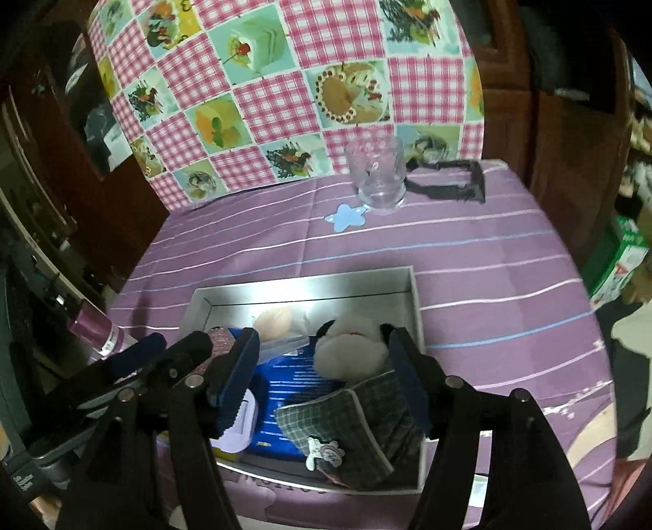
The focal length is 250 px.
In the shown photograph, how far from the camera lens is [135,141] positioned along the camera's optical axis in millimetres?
407

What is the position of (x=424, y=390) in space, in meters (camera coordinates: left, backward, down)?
(-0.034, -0.071, 0.041)

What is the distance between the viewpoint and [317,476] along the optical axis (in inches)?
6.10

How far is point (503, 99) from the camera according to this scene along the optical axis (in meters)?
0.278

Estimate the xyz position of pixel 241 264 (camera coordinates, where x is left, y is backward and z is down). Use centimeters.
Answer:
(12.5, -37.1, -0.6)

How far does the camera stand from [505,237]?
256 mm

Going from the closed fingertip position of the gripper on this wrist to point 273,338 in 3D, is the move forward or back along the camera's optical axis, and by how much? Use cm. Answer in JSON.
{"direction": "forward", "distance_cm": 11.3}

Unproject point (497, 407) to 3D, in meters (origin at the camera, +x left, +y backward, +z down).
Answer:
(-0.059, -0.059, 0.047)

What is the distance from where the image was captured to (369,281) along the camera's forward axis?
24.9 centimetres

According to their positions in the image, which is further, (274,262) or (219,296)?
(274,262)

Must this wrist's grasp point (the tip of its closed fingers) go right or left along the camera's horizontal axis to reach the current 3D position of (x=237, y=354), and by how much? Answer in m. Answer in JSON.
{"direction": "left", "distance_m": 0.035}

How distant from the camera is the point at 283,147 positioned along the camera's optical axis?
16.79 inches

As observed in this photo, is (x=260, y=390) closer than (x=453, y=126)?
Yes

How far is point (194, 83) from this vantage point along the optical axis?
30.2 centimetres

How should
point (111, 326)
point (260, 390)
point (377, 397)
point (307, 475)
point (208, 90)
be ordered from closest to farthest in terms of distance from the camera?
point (377, 397), point (307, 475), point (260, 390), point (111, 326), point (208, 90)

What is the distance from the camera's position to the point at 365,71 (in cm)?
27.7

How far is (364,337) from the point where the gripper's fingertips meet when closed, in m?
0.061

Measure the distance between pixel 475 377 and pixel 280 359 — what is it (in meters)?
0.188

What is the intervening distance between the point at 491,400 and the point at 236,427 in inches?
7.25

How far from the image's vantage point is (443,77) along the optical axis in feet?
0.857

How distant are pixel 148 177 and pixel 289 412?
0.640 metres

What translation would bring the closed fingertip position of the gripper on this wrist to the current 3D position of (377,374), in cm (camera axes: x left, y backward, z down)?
(-3.7, -3.0, 3.6)

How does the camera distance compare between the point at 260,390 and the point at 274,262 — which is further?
the point at 274,262

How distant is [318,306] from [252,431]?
150 mm

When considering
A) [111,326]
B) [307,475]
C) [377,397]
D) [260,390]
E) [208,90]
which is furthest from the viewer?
[208,90]

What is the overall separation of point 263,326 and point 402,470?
0.657ft

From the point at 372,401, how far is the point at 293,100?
41.0 cm
